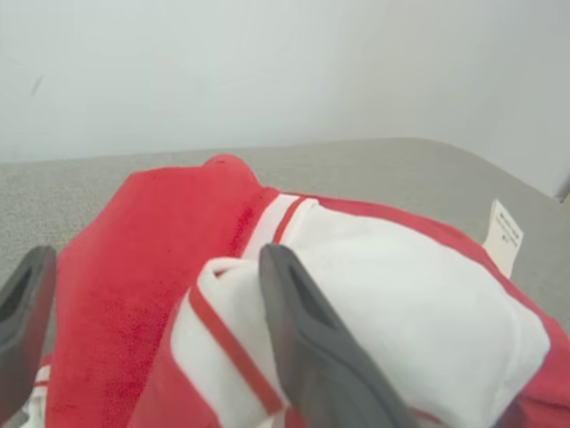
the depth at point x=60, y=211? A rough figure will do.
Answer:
It's about 27 centimetres away.
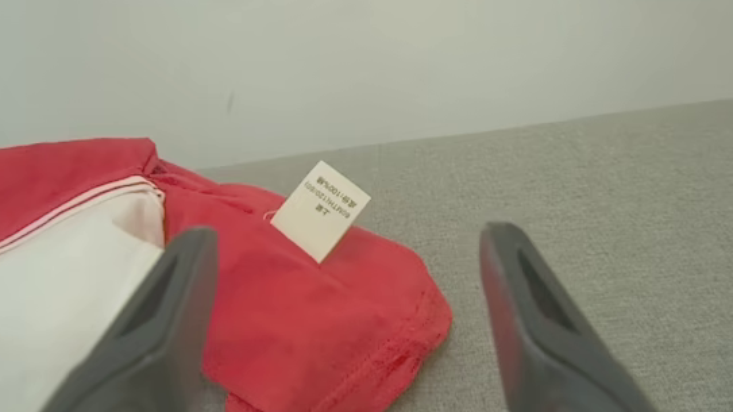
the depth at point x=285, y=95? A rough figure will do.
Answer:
It's about 62 centimetres away.
